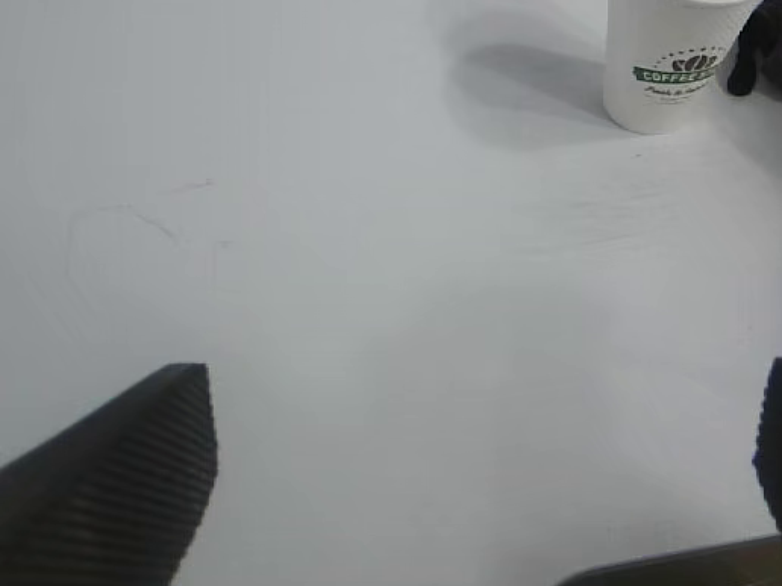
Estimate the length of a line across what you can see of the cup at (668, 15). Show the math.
Real size ≈ 7.1 cm
Opposite edges: (610, 12), (746, 19)
Size in pixels = sqrt((746 - 610)^2 + (19 - 12)^2) = 136 px
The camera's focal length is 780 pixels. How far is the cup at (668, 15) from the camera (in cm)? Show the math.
Depth = focal length * real size / size in pixels = 780 * 7.1 / 136 = 40.7 cm
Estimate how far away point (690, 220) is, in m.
0.447
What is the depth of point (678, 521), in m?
0.351
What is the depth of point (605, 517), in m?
0.350
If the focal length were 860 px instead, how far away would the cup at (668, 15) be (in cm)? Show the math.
Depth = focal length * real size / size in pixels = 860 * 7.1 / 136 = 44.9 cm
